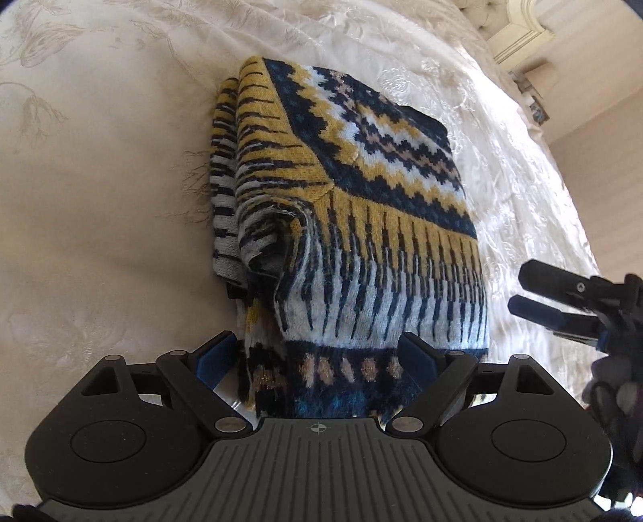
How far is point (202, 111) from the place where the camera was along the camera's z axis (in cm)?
16.3

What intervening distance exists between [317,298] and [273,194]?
0.159 feet

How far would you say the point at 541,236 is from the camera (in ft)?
1.399

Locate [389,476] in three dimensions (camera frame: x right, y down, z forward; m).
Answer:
(0.014, 0.039, 0.045)

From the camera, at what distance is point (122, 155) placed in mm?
129

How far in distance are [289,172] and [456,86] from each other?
534 millimetres

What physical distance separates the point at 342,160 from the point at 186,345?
0.121 m

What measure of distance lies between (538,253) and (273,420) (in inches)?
19.94

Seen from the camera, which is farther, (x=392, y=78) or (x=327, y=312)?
(x=392, y=78)

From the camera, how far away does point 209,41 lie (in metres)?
0.178

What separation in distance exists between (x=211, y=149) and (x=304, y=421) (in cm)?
15.5

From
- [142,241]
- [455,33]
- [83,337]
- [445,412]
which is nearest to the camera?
[445,412]

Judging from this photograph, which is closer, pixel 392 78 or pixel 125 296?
pixel 125 296

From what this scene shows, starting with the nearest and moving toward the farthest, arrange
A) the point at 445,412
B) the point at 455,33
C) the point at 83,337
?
the point at 445,412, the point at 83,337, the point at 455,33

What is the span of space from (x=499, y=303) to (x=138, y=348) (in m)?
0.320

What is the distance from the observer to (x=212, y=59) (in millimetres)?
174

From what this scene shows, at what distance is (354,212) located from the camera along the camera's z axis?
0.146 metres

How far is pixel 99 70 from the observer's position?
0.125m

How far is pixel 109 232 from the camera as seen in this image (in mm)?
117

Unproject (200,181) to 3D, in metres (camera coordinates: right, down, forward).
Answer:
(-0.065, -0.049, 0.153)

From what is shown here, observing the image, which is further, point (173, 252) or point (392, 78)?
point (392, 78)

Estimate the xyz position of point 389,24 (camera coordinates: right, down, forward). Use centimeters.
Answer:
(14.3, -48.4, 43.1)

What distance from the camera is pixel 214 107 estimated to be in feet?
0.550
